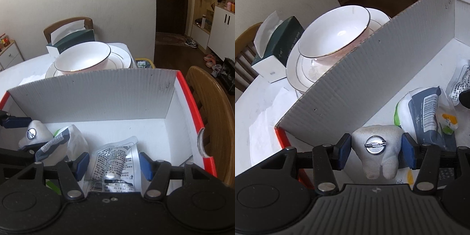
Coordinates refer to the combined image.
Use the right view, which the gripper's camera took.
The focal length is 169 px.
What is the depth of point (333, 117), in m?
0.180
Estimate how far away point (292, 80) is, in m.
0.253
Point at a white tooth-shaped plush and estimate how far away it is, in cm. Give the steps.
Pixel: (377, 149)
Endpoints: (355, 152), (399, 152)
Apparent size = 399 - 355 = 44 px
Actual size ≈ 4.0 cm
Depth = focal length · actual size / apparent size = 169 · 4.0 / 44 = 15.4 cm
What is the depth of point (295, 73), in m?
0.267
